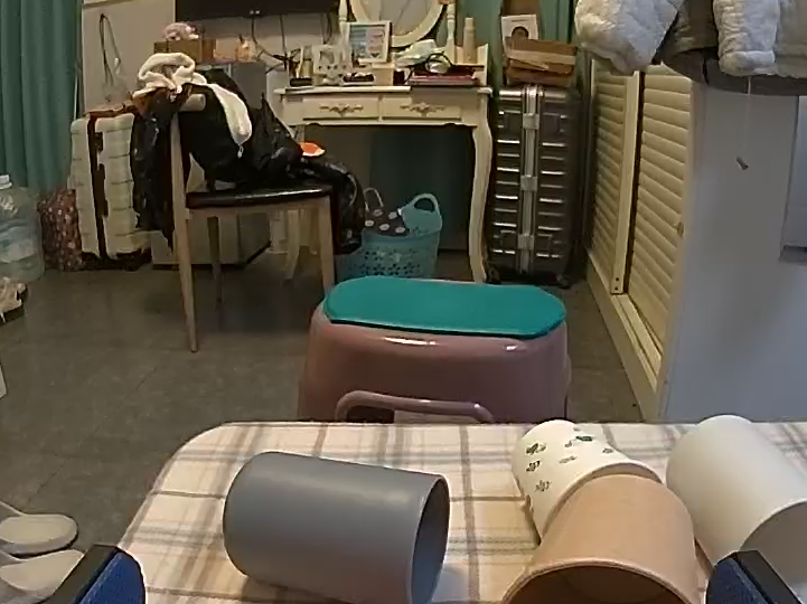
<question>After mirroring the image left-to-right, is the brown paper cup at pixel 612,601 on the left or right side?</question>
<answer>left</answer>
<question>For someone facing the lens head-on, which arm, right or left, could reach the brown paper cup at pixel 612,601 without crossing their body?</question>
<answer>left</answer>
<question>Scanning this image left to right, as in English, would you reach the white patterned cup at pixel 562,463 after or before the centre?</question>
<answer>after</answer>
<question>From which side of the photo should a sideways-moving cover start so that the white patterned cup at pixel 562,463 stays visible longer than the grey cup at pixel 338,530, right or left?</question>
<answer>left</answer>
